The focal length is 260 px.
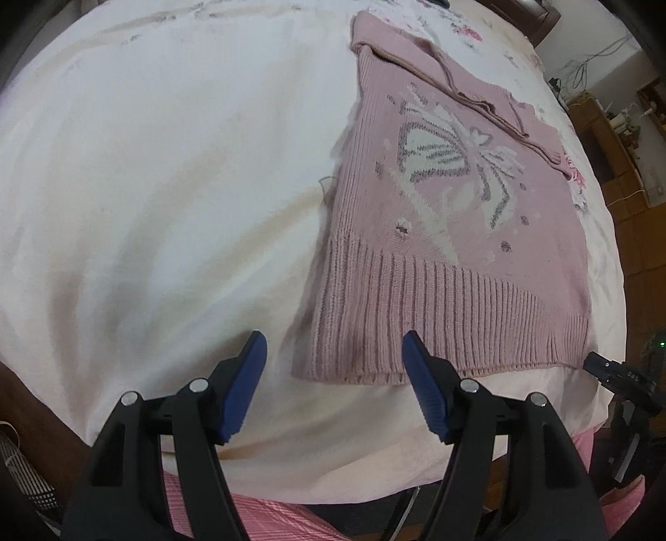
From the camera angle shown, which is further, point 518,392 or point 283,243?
point 518,392

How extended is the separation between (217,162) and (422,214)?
150 millimetres

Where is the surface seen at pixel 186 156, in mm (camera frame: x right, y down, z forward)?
(-96, -76, 132)

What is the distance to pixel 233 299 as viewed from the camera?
0.410ft

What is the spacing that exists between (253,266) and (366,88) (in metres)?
0.211

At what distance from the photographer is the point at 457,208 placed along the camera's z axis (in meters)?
0.198

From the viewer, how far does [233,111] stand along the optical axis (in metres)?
0.151

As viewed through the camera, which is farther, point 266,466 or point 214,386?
point 266,466

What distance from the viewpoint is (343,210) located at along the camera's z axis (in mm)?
154

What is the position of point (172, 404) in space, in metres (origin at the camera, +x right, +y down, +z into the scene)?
(-0.051, 0.041, 0.060)

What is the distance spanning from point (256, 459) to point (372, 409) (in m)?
0.075

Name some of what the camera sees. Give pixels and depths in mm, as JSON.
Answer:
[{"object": "pink knitted sweater", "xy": [449, 200], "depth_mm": 197}, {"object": "cream blanket", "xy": [146, 187], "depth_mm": 120}, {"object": "ribbed hem", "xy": [436, 321], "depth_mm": 168}]

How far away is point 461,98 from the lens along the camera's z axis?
0.913 feet

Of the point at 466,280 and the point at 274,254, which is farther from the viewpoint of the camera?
the point at 466,280

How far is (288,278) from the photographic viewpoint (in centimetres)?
13.7

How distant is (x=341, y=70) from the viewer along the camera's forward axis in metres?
0.207

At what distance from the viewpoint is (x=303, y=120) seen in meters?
0.169

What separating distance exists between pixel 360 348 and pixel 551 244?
0.984ft
